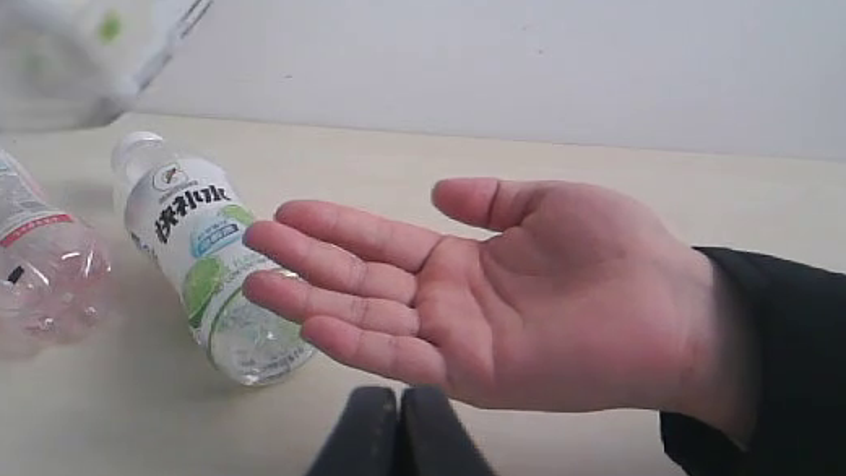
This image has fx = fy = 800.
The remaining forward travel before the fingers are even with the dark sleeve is 10.2 cm.
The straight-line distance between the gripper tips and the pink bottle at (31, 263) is 31.9 cm.
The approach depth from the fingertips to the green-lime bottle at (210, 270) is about 25.6 cm.
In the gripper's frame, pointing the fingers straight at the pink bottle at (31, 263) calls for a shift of 17.1 cm left and 8.2 cm down.
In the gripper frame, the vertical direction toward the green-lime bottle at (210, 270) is down.
